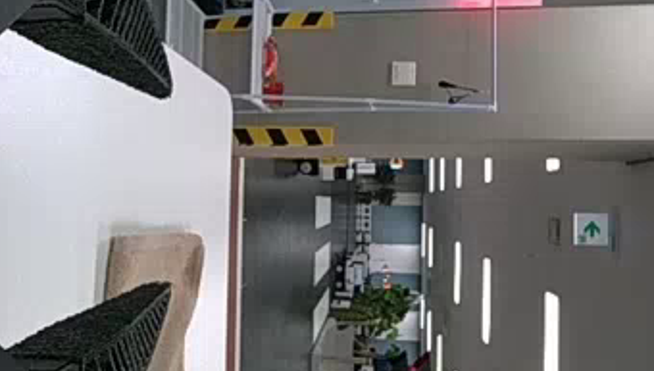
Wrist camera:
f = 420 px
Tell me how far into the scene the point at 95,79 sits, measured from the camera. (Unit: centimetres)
~37.1 centimetres
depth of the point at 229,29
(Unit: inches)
~89.8 inches
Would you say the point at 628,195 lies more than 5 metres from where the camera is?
No
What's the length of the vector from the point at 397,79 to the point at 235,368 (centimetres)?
~246.0 centimetres
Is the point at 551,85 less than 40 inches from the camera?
No
